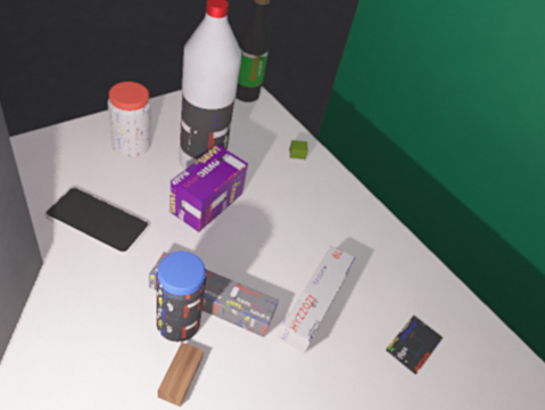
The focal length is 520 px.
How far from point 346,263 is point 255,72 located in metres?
0.457

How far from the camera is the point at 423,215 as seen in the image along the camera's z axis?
4.414 ft

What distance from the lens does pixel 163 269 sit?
24.95 inches

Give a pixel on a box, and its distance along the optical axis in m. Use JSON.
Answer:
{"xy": [315, 298], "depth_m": 0.766}

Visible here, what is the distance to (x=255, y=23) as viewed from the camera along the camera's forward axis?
989 millimetres

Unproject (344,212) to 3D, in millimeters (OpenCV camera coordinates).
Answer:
(129, 13, 943)

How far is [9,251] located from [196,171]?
34.3 centimetres

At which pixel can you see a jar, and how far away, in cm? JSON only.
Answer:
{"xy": [130, 119], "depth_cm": 87.1}

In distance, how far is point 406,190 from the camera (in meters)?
1.363

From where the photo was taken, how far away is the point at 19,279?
1.962 ft

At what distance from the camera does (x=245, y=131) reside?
3.429 ft

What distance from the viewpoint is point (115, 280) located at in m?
0.768

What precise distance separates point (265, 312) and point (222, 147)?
0.991ft

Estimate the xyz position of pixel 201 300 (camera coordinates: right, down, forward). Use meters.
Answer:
(-0.091, 0.123, 0.669)

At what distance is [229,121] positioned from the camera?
878mm

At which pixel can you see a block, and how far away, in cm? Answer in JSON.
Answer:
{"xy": [180, 374], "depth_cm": 66.6}

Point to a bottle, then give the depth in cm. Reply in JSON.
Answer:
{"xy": [208, 84], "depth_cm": 79.5}
